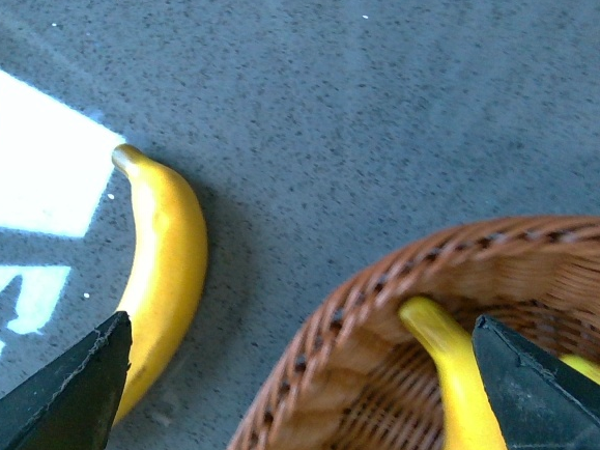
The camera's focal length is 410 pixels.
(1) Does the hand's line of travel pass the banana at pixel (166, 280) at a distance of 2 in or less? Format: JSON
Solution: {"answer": false}
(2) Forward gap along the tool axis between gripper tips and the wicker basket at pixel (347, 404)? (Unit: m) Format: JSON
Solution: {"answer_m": 0.068}
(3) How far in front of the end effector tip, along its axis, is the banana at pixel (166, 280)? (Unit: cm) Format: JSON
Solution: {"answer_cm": 10.5}
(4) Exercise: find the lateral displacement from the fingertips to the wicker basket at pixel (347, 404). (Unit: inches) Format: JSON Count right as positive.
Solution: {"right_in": 1.3}
